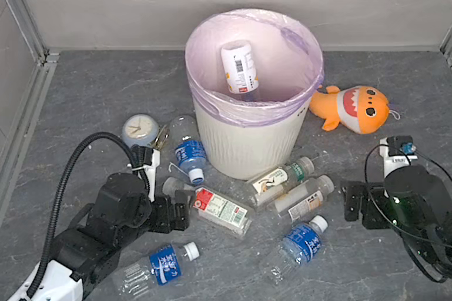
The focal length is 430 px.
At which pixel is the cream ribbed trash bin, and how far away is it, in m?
(255, 152), 0.861 m
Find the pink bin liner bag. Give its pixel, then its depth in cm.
(288, 59), 90.2 cm
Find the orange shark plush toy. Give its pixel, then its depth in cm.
(362, 109), 99.3 cm
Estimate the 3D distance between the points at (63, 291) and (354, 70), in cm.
91.0
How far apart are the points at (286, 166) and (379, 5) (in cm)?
51.6
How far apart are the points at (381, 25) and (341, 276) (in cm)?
68.6
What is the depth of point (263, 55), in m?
0.971
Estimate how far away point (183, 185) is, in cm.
94.3
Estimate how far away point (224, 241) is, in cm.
88.7
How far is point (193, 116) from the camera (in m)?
0.904
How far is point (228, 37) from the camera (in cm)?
93.0
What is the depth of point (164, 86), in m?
1.154
